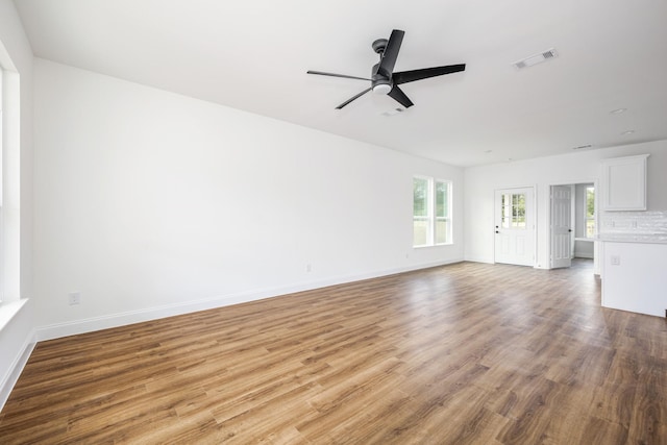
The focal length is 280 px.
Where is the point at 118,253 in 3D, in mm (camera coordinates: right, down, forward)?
(-2393, 348, 3137)

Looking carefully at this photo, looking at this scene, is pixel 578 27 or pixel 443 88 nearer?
pixel 578 27

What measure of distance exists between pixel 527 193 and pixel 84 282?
866cm

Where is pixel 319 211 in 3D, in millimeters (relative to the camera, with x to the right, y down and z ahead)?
(-247, -201, 4953)

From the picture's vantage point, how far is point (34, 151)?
8.96 ft

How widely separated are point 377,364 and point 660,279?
12.9 feet

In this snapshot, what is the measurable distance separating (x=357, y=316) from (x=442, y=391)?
161 centimetres

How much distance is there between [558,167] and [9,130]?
8960 millimetres

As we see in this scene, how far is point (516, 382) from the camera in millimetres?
2072

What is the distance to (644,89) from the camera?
330 centimetres

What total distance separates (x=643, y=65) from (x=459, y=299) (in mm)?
3296

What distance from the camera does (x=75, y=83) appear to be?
2.93 meters

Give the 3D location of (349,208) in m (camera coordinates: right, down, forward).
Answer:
(0.31, -0.26, 5.41)

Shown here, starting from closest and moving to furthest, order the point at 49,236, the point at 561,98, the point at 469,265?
1. the point at 49,236
2. the point at 561,98
3. the point at 469,265

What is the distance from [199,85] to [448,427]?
394 centimetres

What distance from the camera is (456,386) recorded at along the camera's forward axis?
2031 mm

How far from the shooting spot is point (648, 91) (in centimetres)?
336

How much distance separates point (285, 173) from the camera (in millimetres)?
4516

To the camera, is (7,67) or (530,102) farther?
(530,102)

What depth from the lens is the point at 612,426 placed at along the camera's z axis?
164cm

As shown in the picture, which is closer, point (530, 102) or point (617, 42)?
point (617, 42)

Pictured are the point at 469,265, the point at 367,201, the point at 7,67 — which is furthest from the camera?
the point at 469,265

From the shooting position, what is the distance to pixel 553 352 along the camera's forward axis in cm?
254
